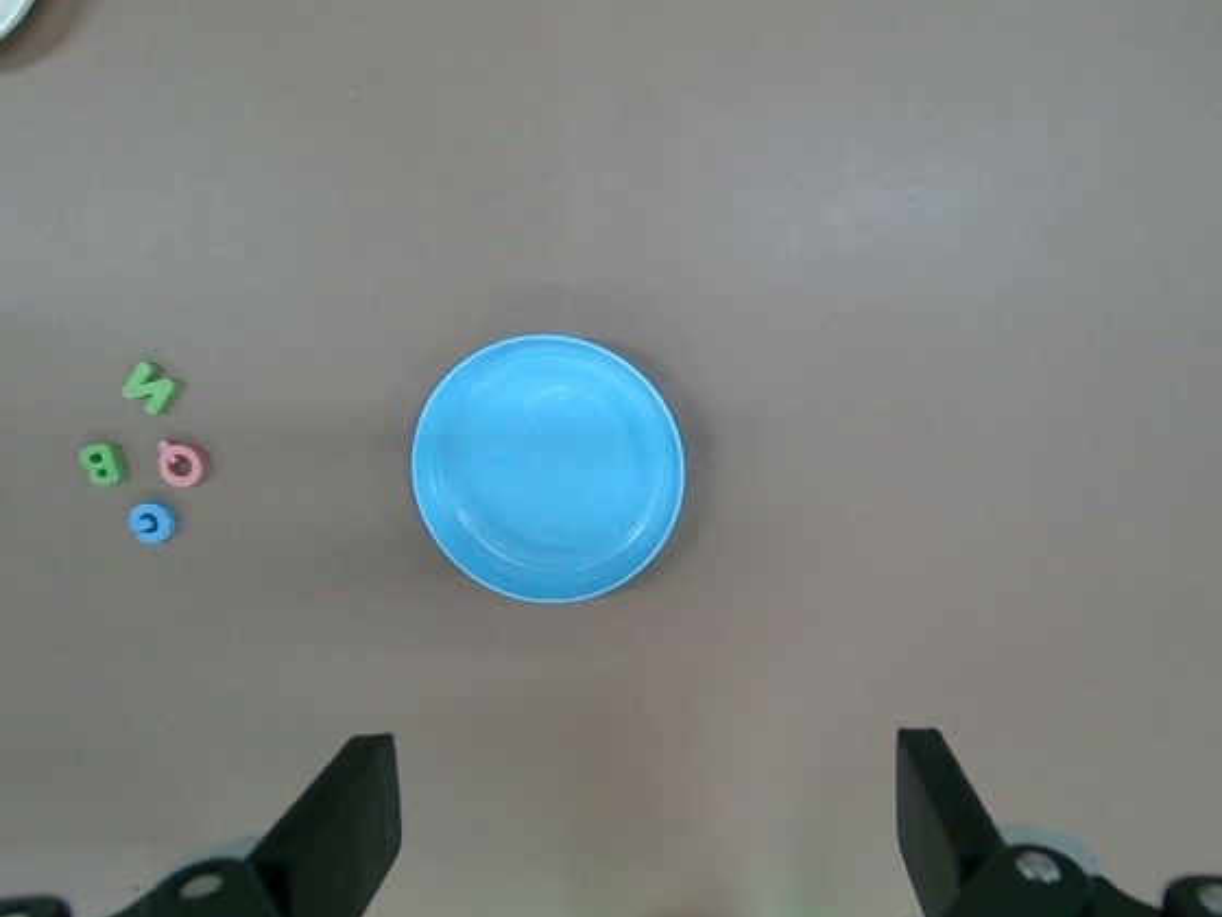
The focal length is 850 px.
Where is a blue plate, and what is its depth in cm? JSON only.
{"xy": [546, 446], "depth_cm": 62.8}
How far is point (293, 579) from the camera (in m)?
0.655
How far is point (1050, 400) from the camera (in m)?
0.616
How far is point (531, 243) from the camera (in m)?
0.609
